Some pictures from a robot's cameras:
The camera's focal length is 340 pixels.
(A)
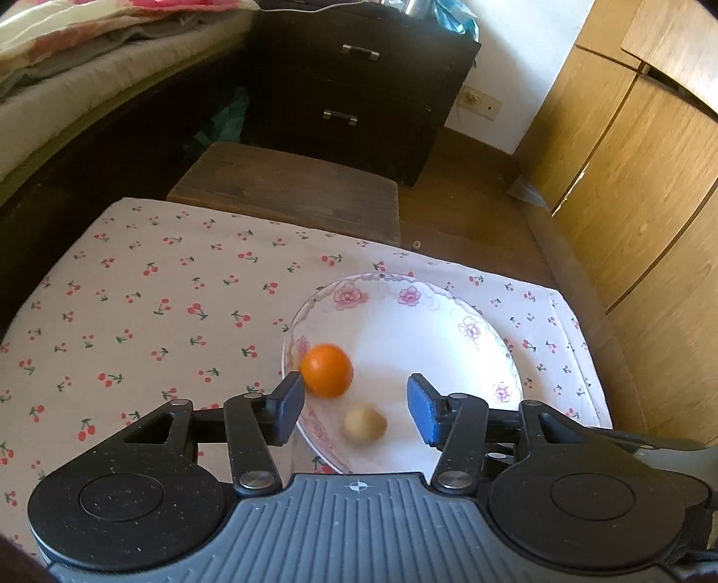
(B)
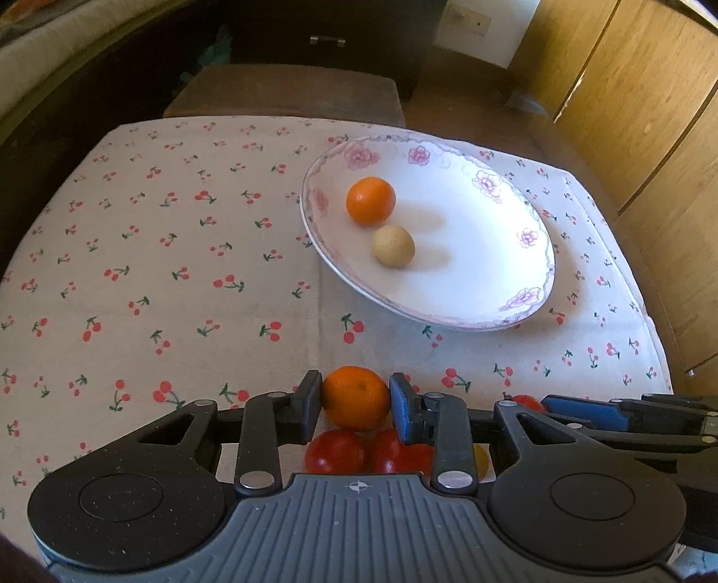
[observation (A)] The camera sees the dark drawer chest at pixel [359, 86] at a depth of 73 centimetres.
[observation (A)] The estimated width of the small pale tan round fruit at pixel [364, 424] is 3 centimetres.
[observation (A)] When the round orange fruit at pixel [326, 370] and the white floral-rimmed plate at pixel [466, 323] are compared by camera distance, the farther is the white floral-rimmed plate.
